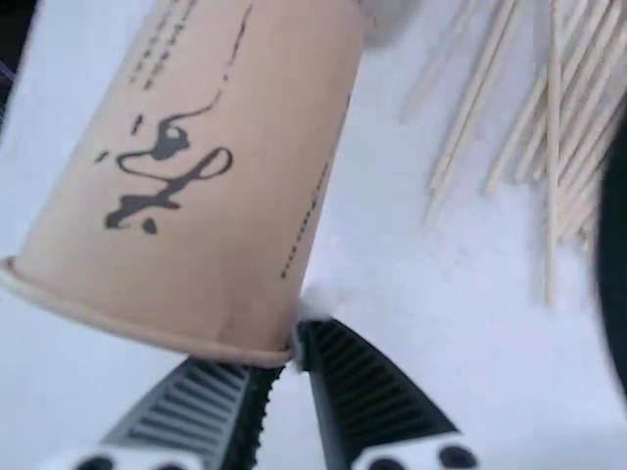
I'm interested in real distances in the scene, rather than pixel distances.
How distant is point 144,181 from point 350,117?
0.578ft

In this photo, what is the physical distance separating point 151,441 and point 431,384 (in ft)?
0.70

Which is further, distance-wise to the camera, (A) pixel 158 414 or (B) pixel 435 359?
(B) pixel 435 359

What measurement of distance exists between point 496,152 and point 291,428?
232 millimetres

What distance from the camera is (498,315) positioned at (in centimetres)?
26.2

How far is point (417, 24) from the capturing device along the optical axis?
0.818ft

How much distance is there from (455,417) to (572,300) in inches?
4.02

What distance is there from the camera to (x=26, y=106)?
0.34 meters

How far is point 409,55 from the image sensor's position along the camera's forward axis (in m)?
0.25

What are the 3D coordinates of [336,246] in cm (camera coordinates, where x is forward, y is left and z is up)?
(28.8, -2.1, -1.0)

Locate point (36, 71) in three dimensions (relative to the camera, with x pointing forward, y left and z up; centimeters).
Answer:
(32.7, 19.5, 11.6)

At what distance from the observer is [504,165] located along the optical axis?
0.25 metres

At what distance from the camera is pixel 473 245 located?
260 mm

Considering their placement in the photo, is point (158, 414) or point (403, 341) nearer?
point (158, 414)

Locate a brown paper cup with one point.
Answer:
(197,166)

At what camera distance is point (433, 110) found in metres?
0.26

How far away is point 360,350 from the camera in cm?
15.4

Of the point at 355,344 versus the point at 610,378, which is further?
the point at 610,378
